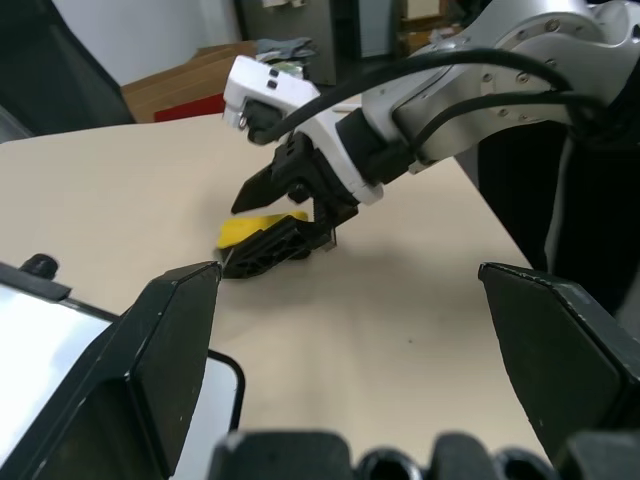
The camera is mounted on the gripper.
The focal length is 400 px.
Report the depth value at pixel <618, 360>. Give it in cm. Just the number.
6.0
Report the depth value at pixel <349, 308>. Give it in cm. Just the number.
26.7
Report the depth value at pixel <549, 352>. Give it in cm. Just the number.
7.4
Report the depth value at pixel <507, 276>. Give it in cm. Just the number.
9.1
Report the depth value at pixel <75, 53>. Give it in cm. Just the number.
91.3
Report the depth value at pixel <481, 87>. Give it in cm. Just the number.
20.5
